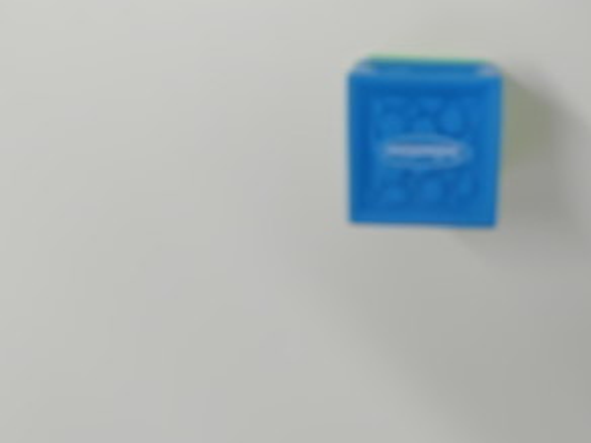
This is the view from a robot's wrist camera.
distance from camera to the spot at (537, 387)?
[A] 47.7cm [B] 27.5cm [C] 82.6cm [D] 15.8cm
A

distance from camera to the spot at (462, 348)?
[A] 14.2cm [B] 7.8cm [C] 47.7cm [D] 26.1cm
C

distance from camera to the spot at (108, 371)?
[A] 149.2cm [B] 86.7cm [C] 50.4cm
C

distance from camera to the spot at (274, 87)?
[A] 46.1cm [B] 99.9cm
A

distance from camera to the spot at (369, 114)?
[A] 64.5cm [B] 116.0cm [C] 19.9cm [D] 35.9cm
D

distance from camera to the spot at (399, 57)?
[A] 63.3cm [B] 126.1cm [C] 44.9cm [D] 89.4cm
C

